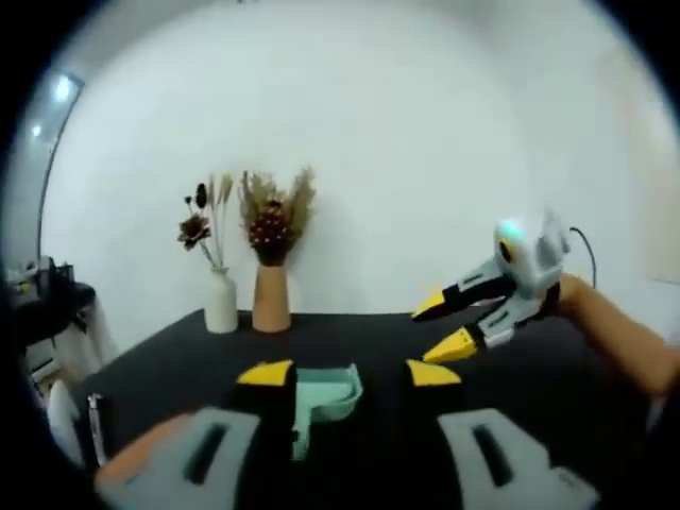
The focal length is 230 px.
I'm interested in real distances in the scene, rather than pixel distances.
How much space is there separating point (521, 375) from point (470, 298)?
0.186 m

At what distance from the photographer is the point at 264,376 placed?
0.087 metres

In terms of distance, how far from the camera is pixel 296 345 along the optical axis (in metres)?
0.385

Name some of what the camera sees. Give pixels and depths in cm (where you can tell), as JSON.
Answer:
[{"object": "green dustpan", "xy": [322, 395], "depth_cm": 20.9}, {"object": "black table", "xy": [553, 372]}]

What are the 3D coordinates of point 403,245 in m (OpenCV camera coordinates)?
(0.147, -0.033, 0.618)

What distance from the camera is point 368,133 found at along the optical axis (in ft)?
1.899

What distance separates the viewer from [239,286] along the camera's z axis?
0.561 metres

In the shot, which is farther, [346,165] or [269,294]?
[346,165]

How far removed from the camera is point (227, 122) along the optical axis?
51.7cm

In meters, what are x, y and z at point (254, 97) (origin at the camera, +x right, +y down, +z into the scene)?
(-0.305, -0.506, 0.521)

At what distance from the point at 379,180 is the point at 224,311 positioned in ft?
1.676

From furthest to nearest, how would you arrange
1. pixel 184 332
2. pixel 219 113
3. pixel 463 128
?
1. pixel 463 128
2. pixel 219 113
3. pixel 184 332

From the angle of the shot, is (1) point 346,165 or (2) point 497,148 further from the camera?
(2) point 497,148

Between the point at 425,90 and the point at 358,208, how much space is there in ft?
1.688

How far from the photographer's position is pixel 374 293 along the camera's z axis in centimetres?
61.6

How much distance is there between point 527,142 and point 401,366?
41.56 inches

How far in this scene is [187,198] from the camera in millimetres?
333

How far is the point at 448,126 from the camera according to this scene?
61.2 centimetres
